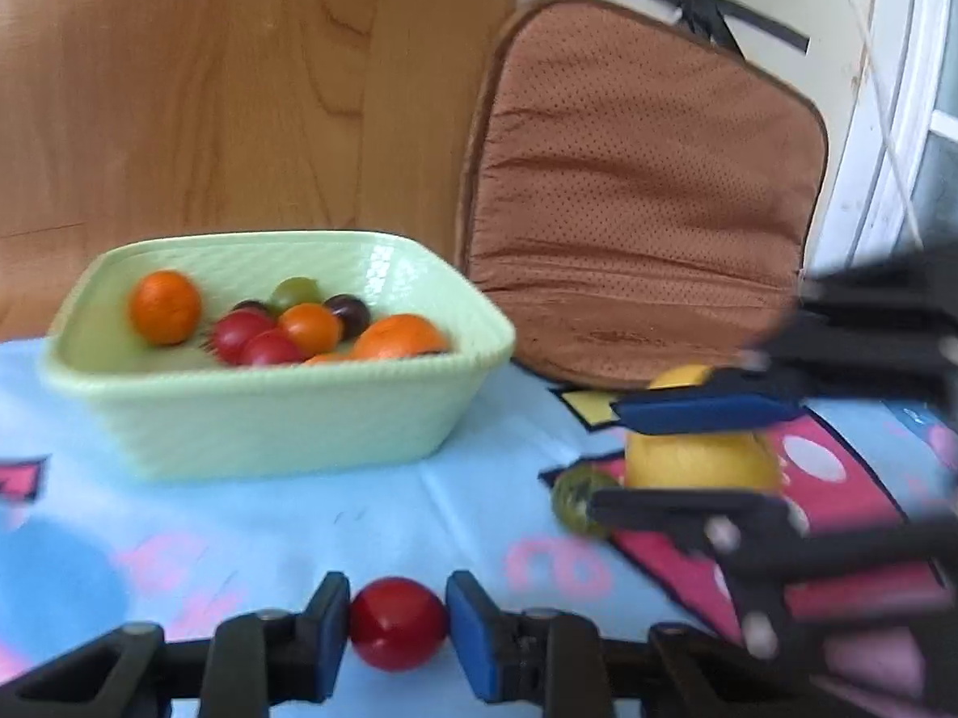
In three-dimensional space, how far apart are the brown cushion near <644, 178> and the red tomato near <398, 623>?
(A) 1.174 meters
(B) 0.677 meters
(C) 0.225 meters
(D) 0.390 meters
D
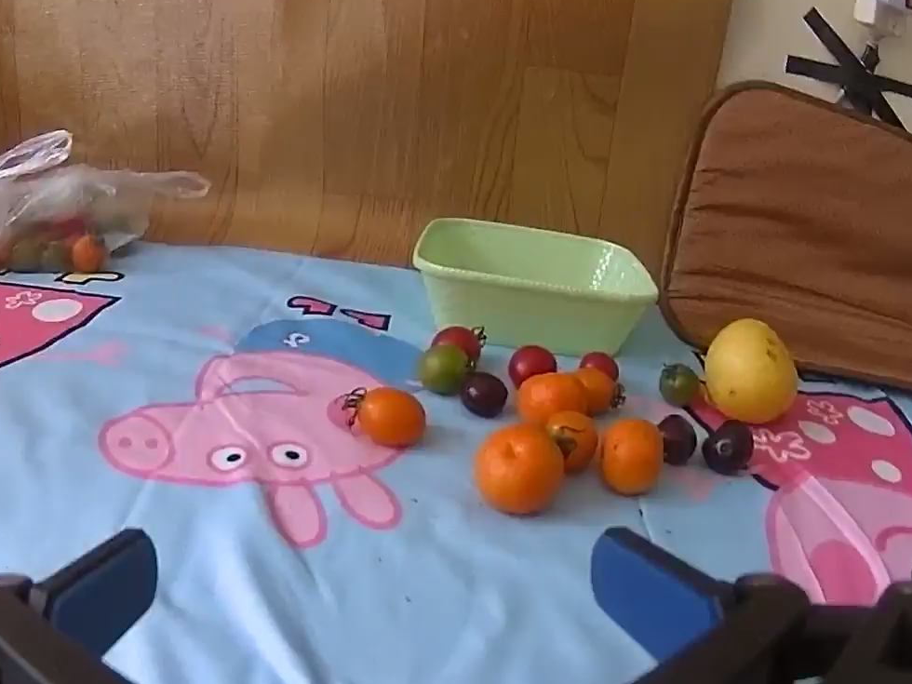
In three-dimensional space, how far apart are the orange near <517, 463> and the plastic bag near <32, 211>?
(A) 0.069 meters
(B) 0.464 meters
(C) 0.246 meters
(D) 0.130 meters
B
